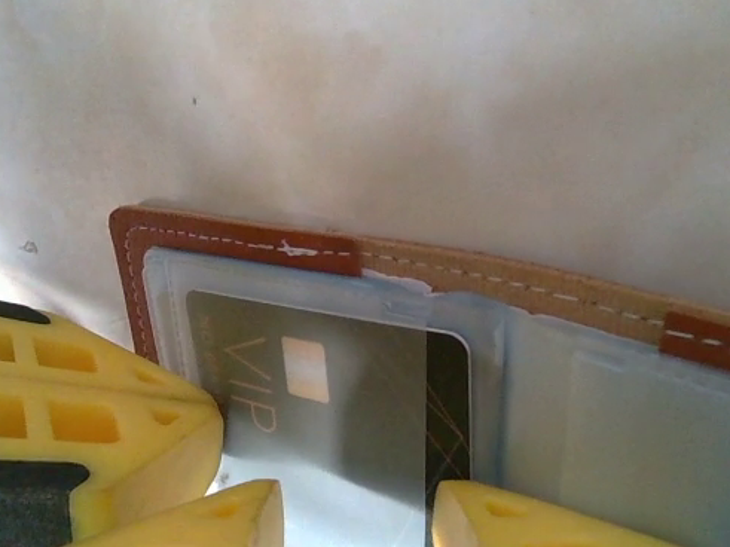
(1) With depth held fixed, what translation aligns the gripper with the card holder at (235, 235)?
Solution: left: 0.022 meters and up: 0.037 meters
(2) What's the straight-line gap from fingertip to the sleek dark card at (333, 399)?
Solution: 0.018 meters
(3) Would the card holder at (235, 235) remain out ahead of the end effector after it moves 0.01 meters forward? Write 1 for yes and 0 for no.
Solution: 1
